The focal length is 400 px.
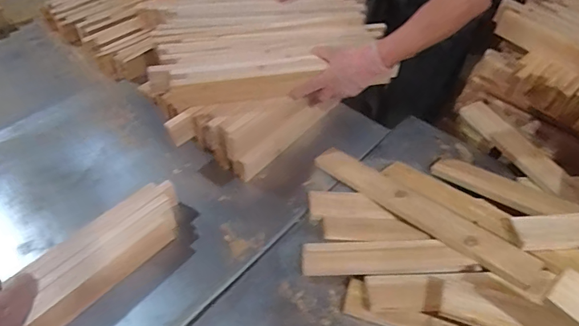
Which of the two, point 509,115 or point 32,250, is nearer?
point 32,250

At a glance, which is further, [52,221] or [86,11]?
[86,11]

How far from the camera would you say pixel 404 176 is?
0.870 m

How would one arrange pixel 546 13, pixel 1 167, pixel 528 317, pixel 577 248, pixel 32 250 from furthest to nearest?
pixel 546 13
pixel 1 167
pixel 32 250
pixel 577 248
pixel 528 317

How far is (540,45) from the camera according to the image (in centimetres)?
95.1

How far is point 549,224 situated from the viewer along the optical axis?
680 mm

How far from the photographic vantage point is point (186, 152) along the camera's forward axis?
3.008 ft

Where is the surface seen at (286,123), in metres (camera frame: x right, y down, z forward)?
(-0.007, -0.089, 0.894)

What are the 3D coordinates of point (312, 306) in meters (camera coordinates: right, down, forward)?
(0.038, 0.245, 0.680)

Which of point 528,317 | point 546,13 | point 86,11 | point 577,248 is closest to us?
point 528,317

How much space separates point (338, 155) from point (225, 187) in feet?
0.869

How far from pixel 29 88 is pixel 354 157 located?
2.954 ft

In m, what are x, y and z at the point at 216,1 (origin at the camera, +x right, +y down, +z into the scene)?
(-0.187, -0.412, 1.015)

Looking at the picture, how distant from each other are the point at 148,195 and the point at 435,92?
982 millimetres

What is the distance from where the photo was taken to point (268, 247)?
2.473 ft

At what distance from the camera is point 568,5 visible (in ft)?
3.485

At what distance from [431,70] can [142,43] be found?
0.864 meters

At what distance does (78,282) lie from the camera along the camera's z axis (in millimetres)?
627

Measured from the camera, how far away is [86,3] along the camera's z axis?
1.207 metres

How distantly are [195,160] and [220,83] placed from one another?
19.0 centimetres

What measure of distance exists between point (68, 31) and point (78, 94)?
8.70 inches

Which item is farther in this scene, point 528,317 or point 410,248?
point 410,248

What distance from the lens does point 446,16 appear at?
0.757m
